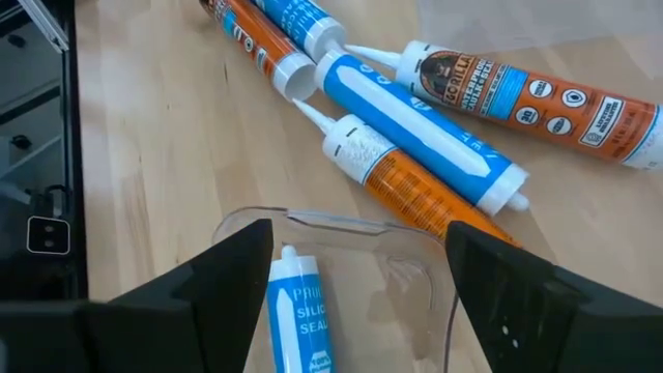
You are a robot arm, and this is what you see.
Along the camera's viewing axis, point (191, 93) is 43.1 cm out.
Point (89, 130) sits 46.6 cm from the camera.
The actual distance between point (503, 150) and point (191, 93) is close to 37.1 cm.
